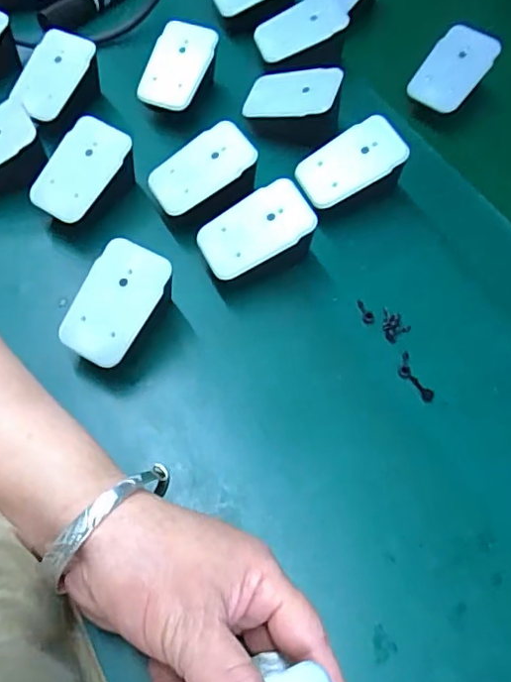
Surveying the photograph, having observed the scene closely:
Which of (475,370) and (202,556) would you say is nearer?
(202,556)

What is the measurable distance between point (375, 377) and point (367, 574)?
10.9cm

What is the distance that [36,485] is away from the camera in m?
0.225

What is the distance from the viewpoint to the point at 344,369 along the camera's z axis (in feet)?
1.101

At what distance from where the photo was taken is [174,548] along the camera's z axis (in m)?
0.213

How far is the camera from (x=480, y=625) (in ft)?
0.882

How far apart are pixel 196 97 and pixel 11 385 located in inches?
10.60

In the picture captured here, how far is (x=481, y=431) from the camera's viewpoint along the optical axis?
322 millimetres

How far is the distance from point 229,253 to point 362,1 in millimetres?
291

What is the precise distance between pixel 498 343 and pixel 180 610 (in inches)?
9.72

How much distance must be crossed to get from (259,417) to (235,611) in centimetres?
12.3

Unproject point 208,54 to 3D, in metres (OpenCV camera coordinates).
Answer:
(-0.034, -0.210, 0.419)

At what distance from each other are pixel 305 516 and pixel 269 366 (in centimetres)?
9.0

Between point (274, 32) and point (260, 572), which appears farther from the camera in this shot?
point (274, 32)

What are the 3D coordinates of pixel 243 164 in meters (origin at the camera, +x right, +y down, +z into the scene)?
(-0.008, -0.111, 0.359)

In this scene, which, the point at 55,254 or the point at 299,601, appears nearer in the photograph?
the point at 299,601

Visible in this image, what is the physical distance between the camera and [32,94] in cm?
40.9

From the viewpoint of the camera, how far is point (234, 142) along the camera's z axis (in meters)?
0.363

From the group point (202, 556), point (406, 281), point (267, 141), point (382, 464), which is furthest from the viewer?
point (267, 141)

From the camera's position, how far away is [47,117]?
412mm

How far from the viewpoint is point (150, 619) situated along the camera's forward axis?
0.203 meters

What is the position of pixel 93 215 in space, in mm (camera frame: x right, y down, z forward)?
(-106, -82, 373)

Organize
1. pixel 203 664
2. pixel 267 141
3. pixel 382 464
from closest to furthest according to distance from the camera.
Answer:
pixel 203 664
pixel 382 464
pixel 267 141
